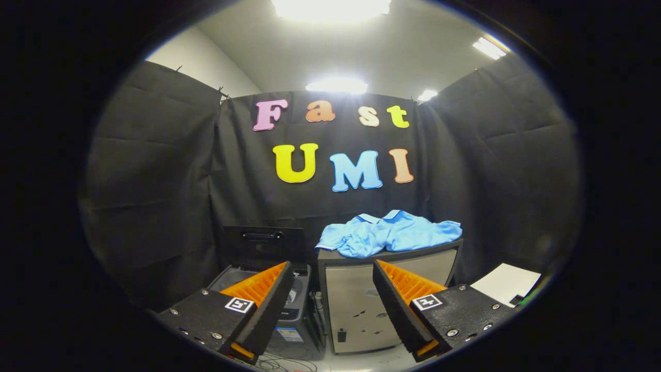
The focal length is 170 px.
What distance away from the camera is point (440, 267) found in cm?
32.2

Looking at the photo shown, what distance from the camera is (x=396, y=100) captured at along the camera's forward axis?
4.362ft

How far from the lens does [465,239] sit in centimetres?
85.4

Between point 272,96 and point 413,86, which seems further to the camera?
point 413,86

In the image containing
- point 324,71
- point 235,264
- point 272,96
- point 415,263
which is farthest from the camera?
point 324,71

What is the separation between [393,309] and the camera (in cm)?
8.4

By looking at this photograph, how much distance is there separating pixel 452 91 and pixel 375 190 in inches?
47.55

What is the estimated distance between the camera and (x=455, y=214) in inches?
38.04

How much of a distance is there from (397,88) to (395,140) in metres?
2.286

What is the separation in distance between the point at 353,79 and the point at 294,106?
198.6cm

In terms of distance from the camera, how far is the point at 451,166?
3.359ft

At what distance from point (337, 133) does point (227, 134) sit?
2.718 ft

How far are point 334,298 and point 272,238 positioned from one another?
0.370 metres

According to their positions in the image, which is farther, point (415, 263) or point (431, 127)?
point (431, 127)

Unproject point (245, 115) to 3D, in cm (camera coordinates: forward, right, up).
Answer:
(104.4, -68.9, 68.1)

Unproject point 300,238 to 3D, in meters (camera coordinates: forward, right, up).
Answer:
(0.602, -0.127, -0.197)

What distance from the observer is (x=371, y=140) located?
4.024 feet

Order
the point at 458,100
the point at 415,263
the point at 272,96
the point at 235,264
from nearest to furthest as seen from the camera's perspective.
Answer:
1. the point at 415,263
2. the point at 235,264
3. the point at 458,100
4. the point at 272,96

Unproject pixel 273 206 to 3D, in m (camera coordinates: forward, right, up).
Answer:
(1.091, -0.413, -0.104)

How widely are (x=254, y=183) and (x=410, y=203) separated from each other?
3.720ft

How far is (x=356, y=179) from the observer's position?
1182mm

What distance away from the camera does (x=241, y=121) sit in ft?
3.350

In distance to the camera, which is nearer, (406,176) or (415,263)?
(415,263)
